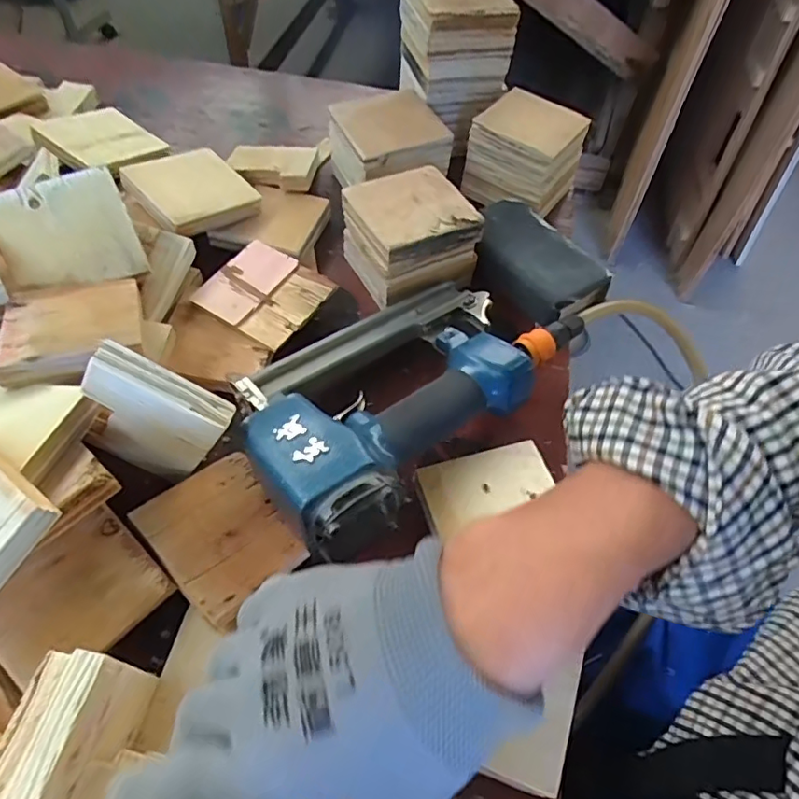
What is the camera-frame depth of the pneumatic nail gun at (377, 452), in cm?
39.6
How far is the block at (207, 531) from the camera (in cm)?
35.1
